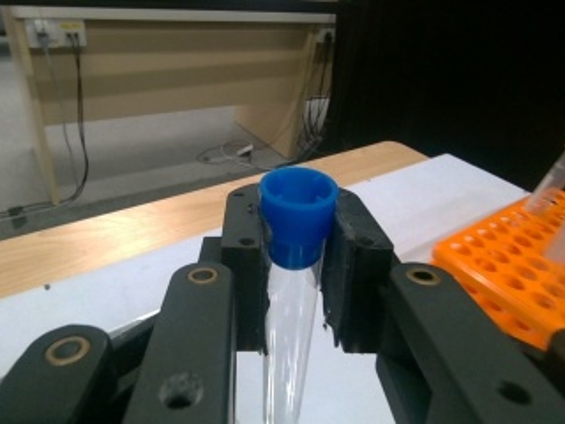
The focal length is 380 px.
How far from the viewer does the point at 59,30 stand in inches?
45.64

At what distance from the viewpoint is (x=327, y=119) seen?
1.582m

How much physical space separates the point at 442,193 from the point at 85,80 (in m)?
1.263

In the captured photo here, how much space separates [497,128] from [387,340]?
127.9 centimetres

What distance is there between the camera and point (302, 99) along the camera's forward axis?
6.189 ft

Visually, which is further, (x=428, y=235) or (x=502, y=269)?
(x=428, y=235)

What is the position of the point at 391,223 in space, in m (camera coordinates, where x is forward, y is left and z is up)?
(0.449, -0.123, -0.013)

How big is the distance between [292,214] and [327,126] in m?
1.552

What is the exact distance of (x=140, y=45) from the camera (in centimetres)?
134.2

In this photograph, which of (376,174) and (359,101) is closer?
(376,174)

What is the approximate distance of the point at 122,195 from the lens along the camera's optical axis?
1.577m

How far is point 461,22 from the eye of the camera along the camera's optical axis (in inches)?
46.59

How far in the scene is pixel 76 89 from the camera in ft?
4.215

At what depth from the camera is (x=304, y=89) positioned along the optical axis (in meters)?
1.855

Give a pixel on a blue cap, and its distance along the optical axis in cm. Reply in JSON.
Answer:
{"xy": [299, 216], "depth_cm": 9.0}

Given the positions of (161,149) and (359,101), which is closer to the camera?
(359,101)

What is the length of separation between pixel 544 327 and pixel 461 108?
111.2cm

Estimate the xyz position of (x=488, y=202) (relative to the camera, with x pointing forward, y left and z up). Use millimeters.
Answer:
(526, -269, 13)
